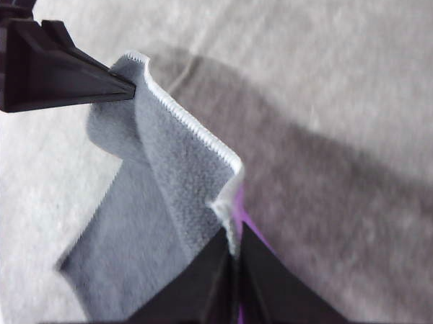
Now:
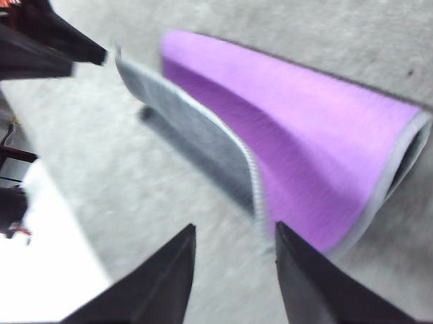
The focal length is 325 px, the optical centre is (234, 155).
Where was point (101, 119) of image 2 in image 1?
[38, 242]
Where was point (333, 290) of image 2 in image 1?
on the gripper
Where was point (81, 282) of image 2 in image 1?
out of view
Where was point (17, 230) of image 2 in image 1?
out of view
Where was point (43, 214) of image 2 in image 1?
out of view
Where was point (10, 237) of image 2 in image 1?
out of view
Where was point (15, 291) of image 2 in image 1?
out of view
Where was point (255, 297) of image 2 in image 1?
out of view
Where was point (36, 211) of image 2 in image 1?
out of view
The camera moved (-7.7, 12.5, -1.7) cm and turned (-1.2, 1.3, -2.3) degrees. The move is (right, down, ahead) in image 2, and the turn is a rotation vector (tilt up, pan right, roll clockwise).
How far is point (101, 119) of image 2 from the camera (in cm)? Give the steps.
Match in image 1: (38, 242)
Lens distortion: small
Corrected for the turn = (38, 242) rotated by (1.2, -1.3, 2.3) degrees = (26, 228)
Disparity in y = 228 - 119 = 109 px
Pixels from centre = 228 - 155 = 73 px
Depth = (focal length · move down - pixels from centre · move ahead) / disparity = (325 · 12.5 - 73 · (-1.7)) / 109 = (4062.5 - (-124.1)) / 109 = 4186.6 / 109 = 38.4 cm
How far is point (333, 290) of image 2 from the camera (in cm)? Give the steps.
Match in image 1: it moves with the camera, so can't triangulate
Depth by eye ≈ 7.8 cm
